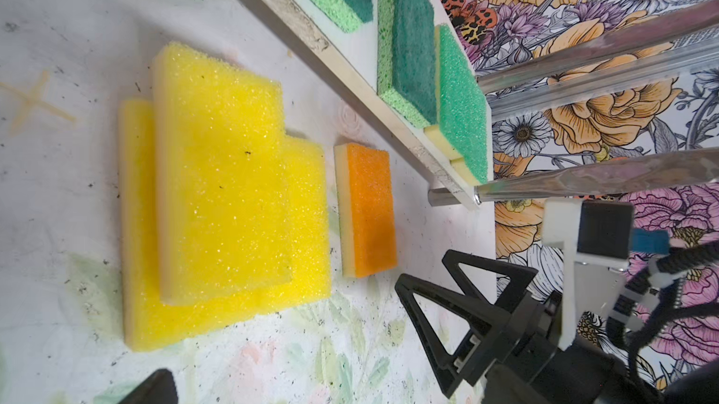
If the yellow sponge near [219, 112] were moved halfway toward the orange foam sponge near [361, 163], would it then be left of the orange foam sponge near [361, 163] in the camera's view?
yes
Moving from the yellow sponge near [219, 112] to the orange foam sponge near [361, 163], does the horizontal pixel coordinate increase?
yes
Would the camera flash's light be stronger by the time it reached the yellow sponge near [219, 112] than at the orange foam sponge near [361, 163]?
yes
